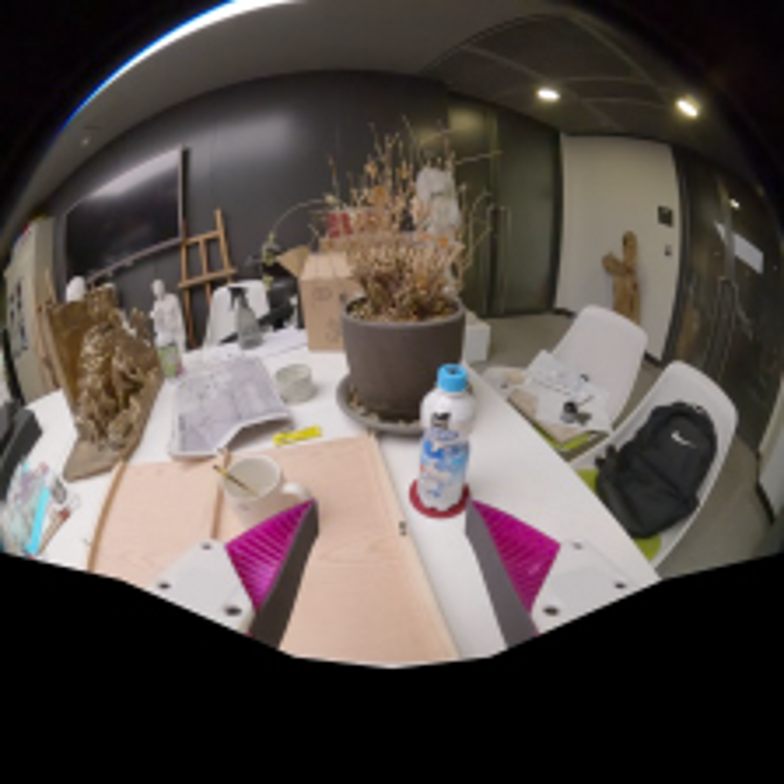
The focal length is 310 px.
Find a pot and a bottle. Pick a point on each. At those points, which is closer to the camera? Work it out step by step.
Pot: at (390, 365), depth ≈ 48.5 cm
Bottle: at (446, 411), depth ≈ 31.7 cm
Depths: 31.7 < 48.5
Closer: bottle
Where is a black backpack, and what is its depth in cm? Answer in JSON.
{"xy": [631, 491], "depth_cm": 63.3}
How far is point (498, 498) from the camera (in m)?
0.41
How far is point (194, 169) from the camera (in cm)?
149.3
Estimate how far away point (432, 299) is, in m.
0.51
